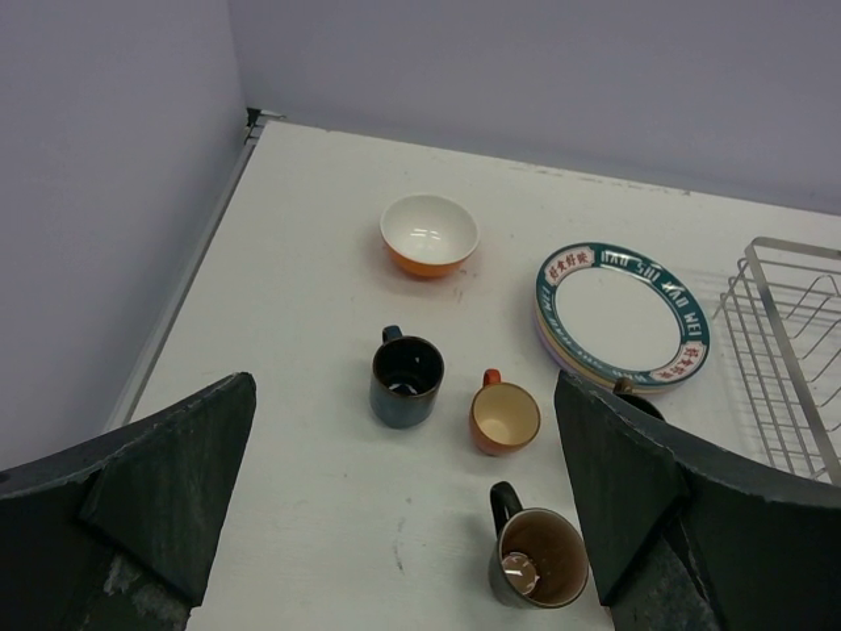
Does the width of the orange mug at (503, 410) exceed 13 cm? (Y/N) N
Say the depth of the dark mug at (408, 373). 50.3 cm
